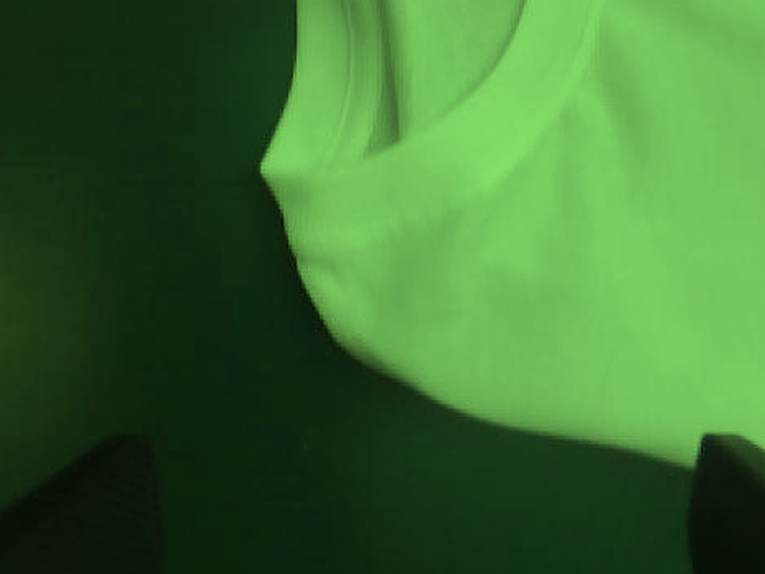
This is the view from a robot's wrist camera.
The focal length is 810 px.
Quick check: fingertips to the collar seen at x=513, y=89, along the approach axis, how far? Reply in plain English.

About 14.1 centimetres.

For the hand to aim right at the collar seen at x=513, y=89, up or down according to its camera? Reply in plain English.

Shift up, then it points at the collar seen at x=513, y=89.

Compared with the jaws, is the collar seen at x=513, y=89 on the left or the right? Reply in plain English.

right

